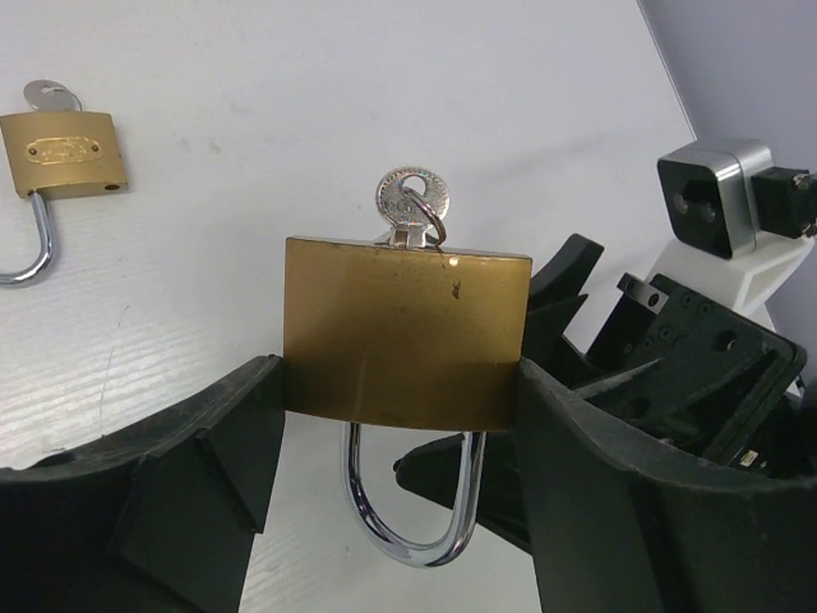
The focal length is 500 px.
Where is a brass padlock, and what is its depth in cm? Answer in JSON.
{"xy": [64, 153], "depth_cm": 24.4}
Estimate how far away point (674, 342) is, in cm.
18.5
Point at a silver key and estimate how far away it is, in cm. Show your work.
Location: (398, 204)
Edges: (378, 207), (447, 207)
Apparent size = 447 - 378 = 69 px
Physical size ≈ 2.0 cm
Depth = focal length * physical size / apparent size = 500 * 2.0 / 69 = 14.5 cm
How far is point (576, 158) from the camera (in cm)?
42.8
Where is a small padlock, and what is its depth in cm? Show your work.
Location: (404, 328)
Edges: (284, 285), (525, 309)
Apparent size = sqrt((525 - 284)^2 + (309 - 285)^2) = 242 px
Physical size ≈ 6.5 cm
Depth = focal length * physical size / apparent size = 500 * 6.5 / 242 = 13.4 cm
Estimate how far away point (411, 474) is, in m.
0.164
